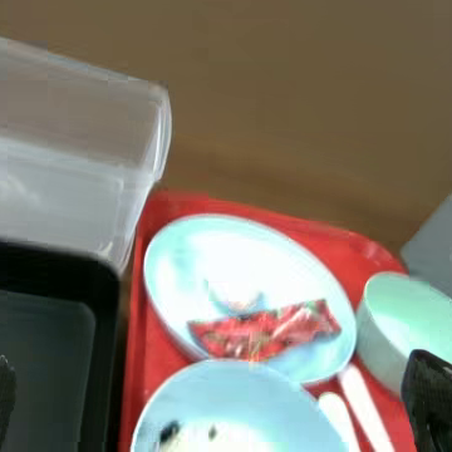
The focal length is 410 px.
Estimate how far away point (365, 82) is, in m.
0.566
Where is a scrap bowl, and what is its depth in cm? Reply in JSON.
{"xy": [227, 408], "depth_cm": 25.9}
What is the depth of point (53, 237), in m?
0.326
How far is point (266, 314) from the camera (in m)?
0.328
